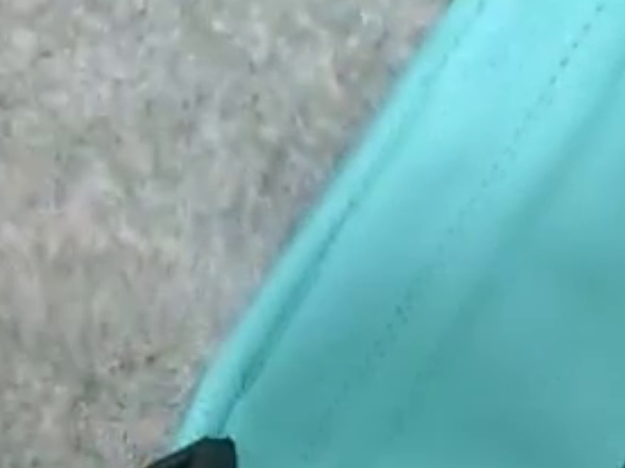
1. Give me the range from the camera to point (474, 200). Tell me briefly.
13.3 cm.
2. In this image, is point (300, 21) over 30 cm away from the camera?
no
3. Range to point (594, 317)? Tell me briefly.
It's 13.4 cm away.
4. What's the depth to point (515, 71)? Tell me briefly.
Maybe 13.0 cm.
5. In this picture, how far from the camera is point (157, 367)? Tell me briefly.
Close to 14.0 cm.
